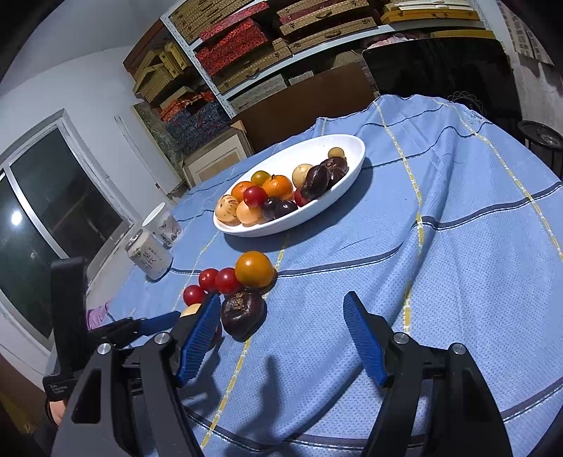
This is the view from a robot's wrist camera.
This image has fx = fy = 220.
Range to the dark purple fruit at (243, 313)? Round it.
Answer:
The dark purple fruit at (243, 313) sits about 0.18 m away.
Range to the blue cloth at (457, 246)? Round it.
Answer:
The blue cloth at (457, 246) sits about 0.13 m away.
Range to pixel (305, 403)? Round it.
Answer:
Pixel (305, 403) sits about 0.10 m away.
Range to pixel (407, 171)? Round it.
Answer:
Pixel (407, 171) sits about 0.23 m away.
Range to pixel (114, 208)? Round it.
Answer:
Pixel (114, 208) sits about 1.18 m away.
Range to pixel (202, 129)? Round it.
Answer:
Pixel (202, 129) sits about 1.43 m away.
